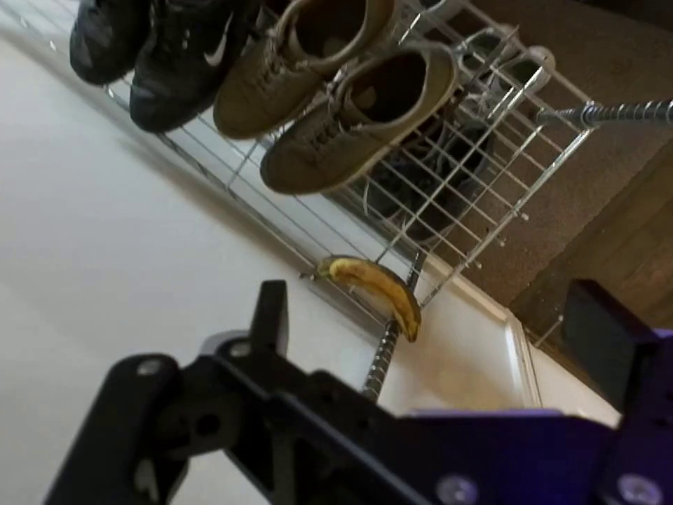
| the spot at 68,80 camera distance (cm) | 86.9 |
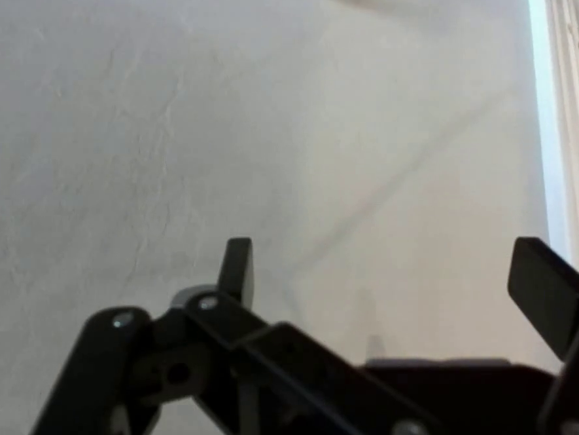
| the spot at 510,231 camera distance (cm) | 35.1 |
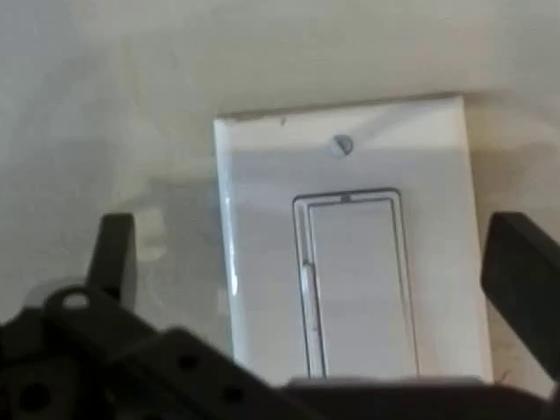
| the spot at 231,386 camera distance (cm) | 8.8 |
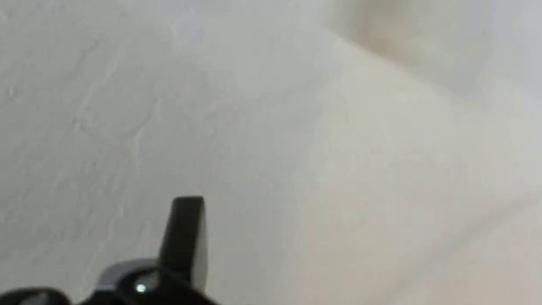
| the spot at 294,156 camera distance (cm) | 35.0 |
